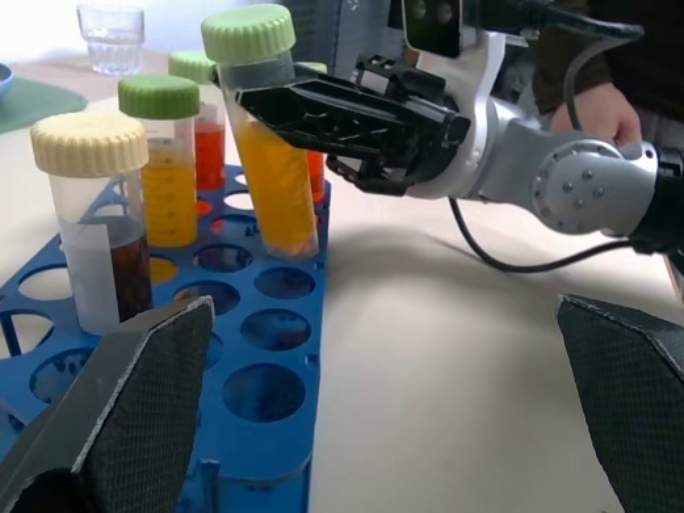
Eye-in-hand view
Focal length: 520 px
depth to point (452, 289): 0.327 metres
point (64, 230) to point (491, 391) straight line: 0.196 metres
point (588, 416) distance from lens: 0.090 metres
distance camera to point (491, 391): 0.249 metres
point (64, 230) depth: 0.173 metres
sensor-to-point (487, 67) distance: 0.251 metres
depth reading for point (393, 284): 0.324 metres
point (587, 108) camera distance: 0.657 metres
